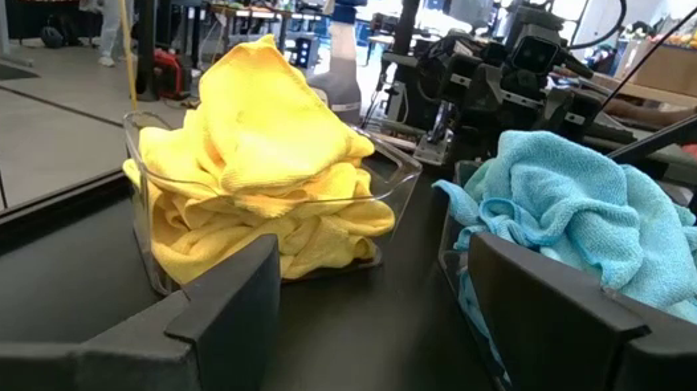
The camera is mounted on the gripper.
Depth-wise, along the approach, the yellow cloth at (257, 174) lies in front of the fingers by 183mm.
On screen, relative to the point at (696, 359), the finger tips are higher.
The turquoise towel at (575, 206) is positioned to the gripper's right.
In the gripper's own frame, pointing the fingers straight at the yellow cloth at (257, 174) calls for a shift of 63mm left and 39mm down.
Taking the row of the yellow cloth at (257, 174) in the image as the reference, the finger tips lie below it.
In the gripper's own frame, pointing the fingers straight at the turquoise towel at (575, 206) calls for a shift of 150mm right and 55mm down.
